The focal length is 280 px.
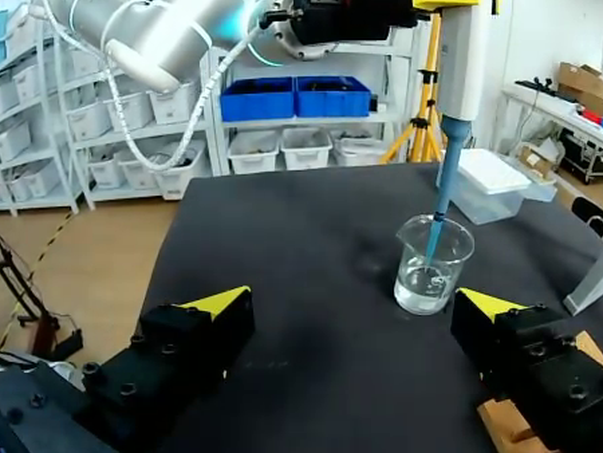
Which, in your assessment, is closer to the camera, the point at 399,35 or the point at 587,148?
the point at 399,35

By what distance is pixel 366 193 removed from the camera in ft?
1.421

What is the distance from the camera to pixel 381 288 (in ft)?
0.945

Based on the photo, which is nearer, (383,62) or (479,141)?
(383,62)

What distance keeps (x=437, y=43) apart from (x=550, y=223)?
1.315 metres

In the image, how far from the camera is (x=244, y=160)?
1634 millimetres

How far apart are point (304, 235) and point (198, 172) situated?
148.5 cm

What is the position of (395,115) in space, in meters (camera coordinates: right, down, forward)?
(0.563, -0.672, 1.558)

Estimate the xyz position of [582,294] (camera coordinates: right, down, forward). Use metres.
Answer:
(0.305, 0.093, 0.193)

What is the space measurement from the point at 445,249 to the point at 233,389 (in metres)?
0.220

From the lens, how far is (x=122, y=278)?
1288 mm

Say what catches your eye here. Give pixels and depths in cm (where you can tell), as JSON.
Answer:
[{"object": "pipette", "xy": [462, 28], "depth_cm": 11.4}, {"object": "beaker", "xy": [434, 263]}]

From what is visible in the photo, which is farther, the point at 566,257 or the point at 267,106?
the point at 267,106

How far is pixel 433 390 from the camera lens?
191mm

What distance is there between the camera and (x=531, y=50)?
1.656m

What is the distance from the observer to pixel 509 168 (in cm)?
35.7

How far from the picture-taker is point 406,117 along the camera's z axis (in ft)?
5.078

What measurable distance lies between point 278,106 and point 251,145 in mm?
429
